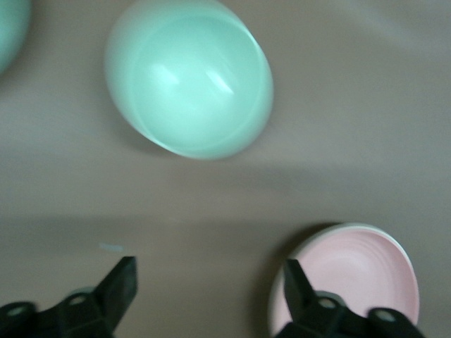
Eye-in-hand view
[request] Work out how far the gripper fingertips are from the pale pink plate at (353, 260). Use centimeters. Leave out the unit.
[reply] 24.6
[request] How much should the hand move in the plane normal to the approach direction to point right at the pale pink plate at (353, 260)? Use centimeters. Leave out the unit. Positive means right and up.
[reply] 16.7, -6.4
